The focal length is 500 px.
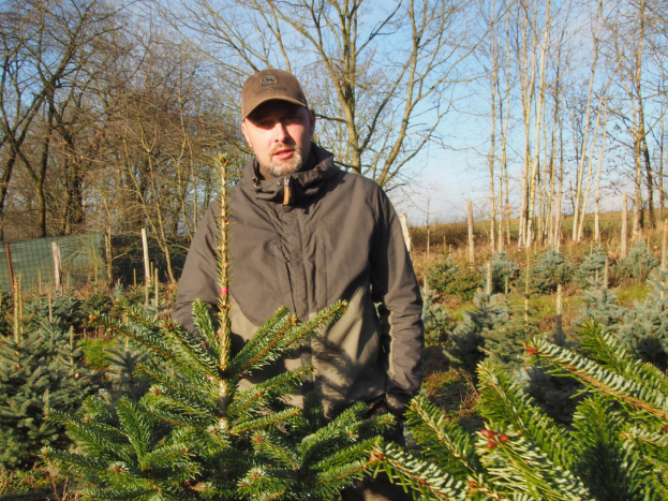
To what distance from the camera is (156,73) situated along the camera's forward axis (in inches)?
641

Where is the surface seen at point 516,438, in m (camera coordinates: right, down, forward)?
(0.25, 0.26, 0.67)

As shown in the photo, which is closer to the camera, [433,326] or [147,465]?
[147,465]

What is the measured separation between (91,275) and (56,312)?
750cm

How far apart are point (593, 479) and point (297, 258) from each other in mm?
1597

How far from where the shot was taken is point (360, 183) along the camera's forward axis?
235 cm

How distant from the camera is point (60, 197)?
23.6 m

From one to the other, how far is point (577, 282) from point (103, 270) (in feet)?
48.8

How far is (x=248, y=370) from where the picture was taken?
130 centimetres

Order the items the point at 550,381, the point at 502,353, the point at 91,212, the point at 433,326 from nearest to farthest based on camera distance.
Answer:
the point at 550,381
the point at 502,353
the point at 433,326
the point at 91,212

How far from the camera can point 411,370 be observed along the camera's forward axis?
2.17 meters

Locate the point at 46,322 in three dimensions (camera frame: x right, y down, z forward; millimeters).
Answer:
(-3850, 968, 7036)

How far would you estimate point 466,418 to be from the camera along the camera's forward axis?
4.86 meters

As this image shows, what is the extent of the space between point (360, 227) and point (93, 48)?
21.8 meters

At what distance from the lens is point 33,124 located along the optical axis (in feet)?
73.6

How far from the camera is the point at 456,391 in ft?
20.1

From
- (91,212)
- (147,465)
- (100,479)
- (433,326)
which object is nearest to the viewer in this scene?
(147,465)

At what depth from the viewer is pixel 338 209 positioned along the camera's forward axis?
2.25 metres

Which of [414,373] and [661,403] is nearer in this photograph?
[661,403]

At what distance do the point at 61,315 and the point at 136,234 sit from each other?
282 inches

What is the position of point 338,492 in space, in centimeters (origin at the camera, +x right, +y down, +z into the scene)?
(1, 64, 132)

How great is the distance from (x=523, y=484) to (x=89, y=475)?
121cm

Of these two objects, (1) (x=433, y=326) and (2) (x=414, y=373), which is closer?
(2) (x=414, y=373)
